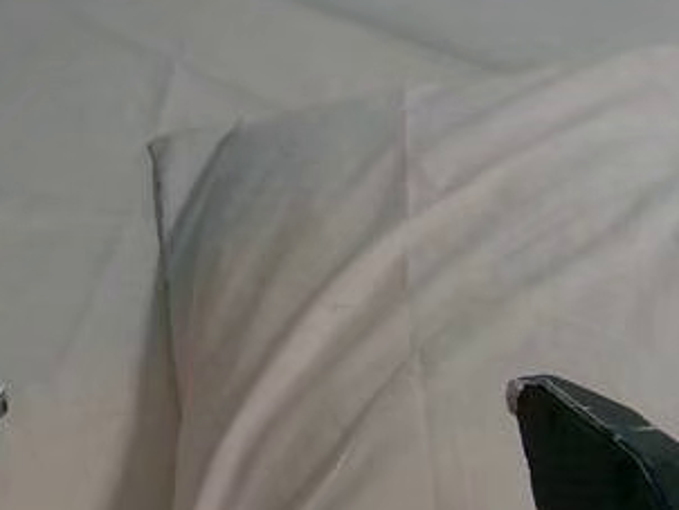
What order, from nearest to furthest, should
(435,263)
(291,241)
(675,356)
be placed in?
(675,356), (435,263), (291,241)

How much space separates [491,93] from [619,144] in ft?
0.32

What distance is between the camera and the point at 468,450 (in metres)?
0.37

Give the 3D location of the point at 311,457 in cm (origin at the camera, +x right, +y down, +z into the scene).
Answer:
(-1.3, 8.7, 39.6)

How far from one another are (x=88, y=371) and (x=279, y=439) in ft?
0.73

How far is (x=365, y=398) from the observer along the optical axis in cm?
40.7

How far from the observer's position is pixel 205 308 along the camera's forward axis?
0.54 metres

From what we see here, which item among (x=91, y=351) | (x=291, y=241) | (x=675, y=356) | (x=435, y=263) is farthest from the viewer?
(x=91, y=351)

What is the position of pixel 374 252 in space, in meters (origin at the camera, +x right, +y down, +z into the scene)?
(0.016, -0.001, 0.478)

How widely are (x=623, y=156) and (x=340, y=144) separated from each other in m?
0.17

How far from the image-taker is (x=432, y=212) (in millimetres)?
498

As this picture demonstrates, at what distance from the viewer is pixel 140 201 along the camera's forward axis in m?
0.73

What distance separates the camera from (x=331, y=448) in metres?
0.39

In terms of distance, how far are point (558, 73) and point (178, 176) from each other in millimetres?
302

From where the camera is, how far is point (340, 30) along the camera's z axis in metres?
1.02

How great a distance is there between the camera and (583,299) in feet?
1.42

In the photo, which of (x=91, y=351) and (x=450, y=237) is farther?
(x=91, y=351)

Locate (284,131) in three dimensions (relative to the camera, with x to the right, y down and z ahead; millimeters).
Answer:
(-41, -89, 670)

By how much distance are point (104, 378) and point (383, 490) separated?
0.911 ft

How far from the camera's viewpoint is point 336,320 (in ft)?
1.48

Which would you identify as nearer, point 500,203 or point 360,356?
point 360,356

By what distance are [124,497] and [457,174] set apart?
26.8cm
